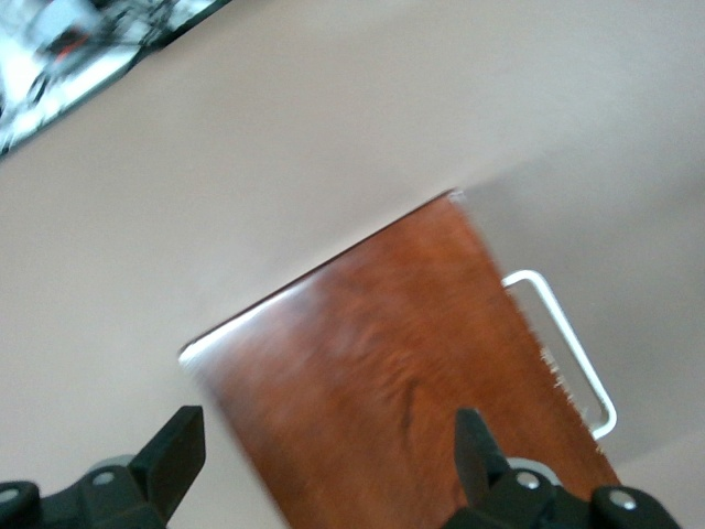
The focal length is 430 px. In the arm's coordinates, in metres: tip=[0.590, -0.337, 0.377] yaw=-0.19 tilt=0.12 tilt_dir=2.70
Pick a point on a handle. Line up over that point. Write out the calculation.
Handle: at (530, 276)
Going straight down, the gripper lands at: (368, 334)
Gap right in the picture ≈ 0.183 m
Gap up in the picture ≈ 0.027 m
Picture right, in the arm's axes = (cos(yaw), sin(yaw)) = (cos(-0.19), sin(-0.19)) = (0.982, -0.189)
Picture up, in the arm's axes = (-sin(yaw), cos(yaw)) = (0.189, 0.982)
Move = gap right × picture right + gap up × picture up = 0.183 × (0.982, -0.189) + 0.027 × (0.189, 0.982) = (0.185, -0.008) m
New position = tip + move = (0.590, -0.337) + (0.185, -0.008) = (0.775, -0.345) m
Distance to move = √(0.185² + (-0.008)²) = 0.185 m
Lined up before moving (within 0.02 m)? 0.185 ≥ 0.02, so no
